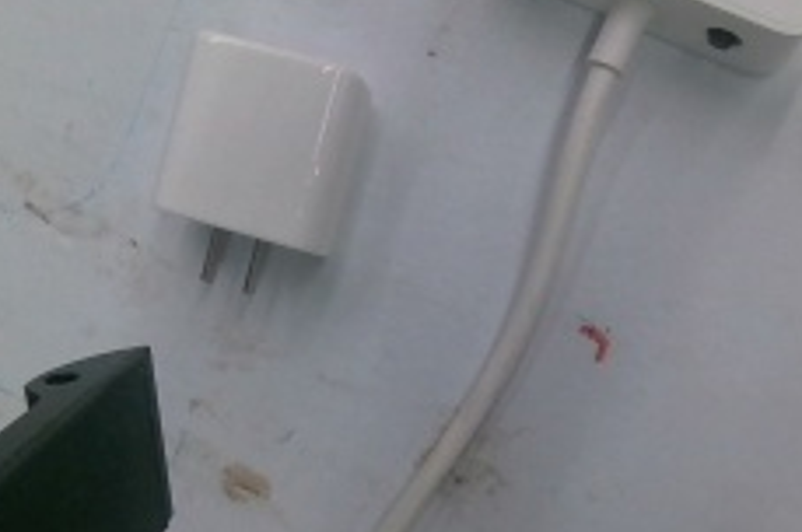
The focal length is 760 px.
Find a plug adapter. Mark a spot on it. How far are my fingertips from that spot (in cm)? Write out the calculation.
Where the fingertips would meet: pixel (506, 414), depth ≈ 11.2 cm
Plug adapter: pixel (260, 169), depth ≈ 20.2 cm
Forward = object depth - fingertip depth = 20.2 - 11.2 = 9.0 cm
Right of the fingertips ≈ -5.7 cm
Down from the fingertips ≈ -6.0 cm
Total distance = √(forward² + right² + down²) = √(9.0² + (-5.7)² + (-6.0)²) = 12.2 cm
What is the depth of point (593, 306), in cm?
21.0
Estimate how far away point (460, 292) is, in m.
0.214
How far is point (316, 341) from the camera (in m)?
0.220
